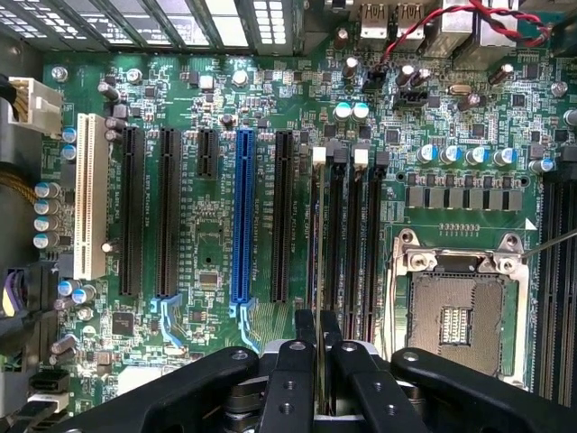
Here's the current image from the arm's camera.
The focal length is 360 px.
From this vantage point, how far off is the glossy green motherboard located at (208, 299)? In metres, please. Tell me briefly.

The glossy green motherboard located at (208, 299) appears at a camera distance of 0.196 m.

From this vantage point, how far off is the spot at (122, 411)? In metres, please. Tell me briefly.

The spot at (122, 411) appears at a camera distance of 0.075 m.

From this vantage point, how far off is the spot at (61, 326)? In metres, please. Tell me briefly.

The spot at (61, 326) appears at a camera distance of 0.198 m.

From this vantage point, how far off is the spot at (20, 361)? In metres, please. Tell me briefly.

The spot at (20, 361) appears at a camera distance of 0.172 m.

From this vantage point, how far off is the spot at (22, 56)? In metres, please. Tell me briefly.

The spot at (22, 56) appears at a camera distance of 0.188 m.

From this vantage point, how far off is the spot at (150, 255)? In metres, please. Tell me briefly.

The spot at (150, 255) appears at a camera distance of 0.195 m.

